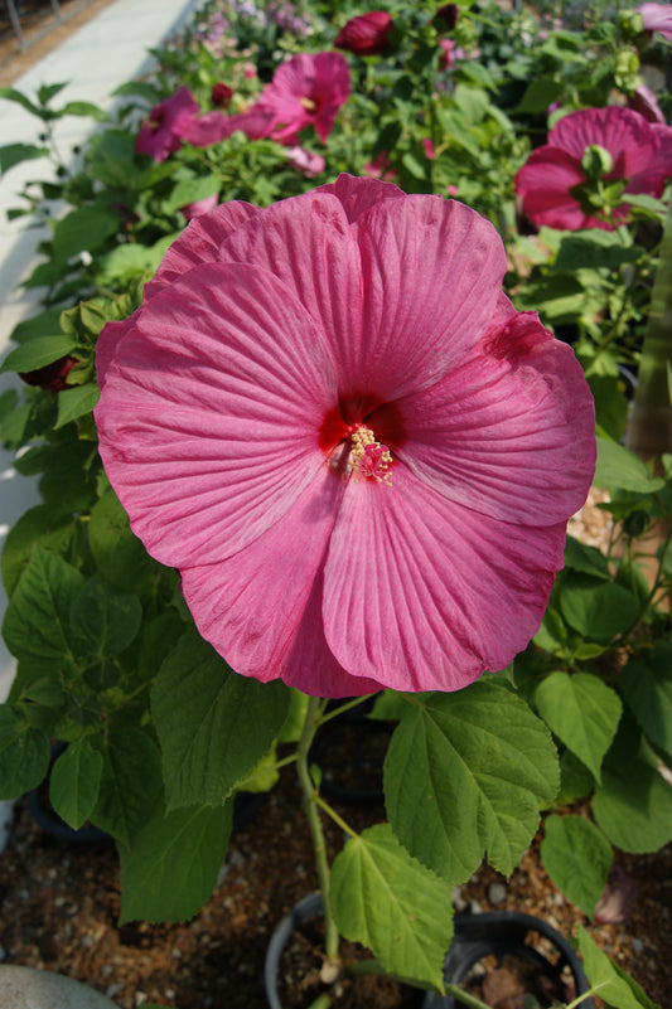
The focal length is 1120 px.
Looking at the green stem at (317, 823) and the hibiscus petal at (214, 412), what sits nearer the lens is the hibiscus petal.
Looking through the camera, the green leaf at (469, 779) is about 55.6 cm away.
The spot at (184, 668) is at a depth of 53.2 cm.
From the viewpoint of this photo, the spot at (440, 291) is 45.7 cm away.
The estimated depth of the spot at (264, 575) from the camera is 45.6 cm.
